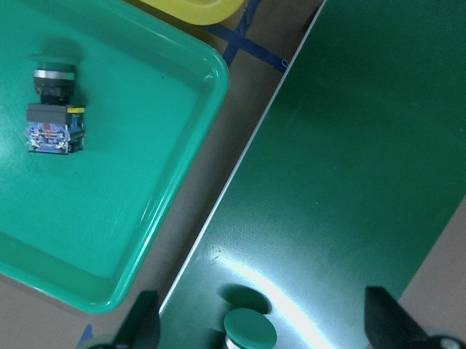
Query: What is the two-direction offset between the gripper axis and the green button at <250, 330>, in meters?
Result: left: 0.001; down: 0.057
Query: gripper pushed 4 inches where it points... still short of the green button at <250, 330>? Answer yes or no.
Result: No
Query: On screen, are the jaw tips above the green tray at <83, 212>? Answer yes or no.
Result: No
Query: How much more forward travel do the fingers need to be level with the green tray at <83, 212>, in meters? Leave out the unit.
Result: 0.149
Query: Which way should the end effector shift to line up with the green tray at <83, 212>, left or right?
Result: left
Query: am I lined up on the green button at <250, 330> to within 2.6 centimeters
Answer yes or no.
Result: No
